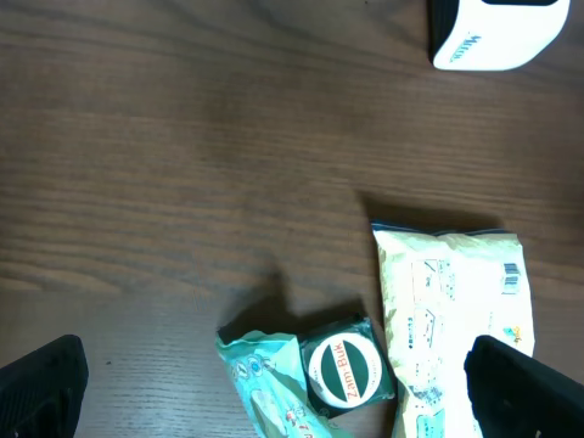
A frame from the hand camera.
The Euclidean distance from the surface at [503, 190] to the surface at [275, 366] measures 250 mm.
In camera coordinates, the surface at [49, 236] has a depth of 295 mm.
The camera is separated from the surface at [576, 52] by 377 mm.
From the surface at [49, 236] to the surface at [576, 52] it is 489 mm.
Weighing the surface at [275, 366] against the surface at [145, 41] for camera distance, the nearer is the surface at [275, 366].
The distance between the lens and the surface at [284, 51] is 335 mm.
